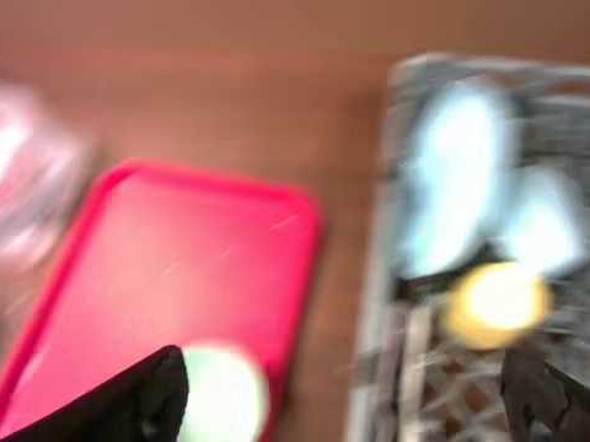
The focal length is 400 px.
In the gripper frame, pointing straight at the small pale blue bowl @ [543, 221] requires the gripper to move down.
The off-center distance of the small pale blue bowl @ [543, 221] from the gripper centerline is 0.169 meters right.
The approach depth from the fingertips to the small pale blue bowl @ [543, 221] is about 0.237 meters.
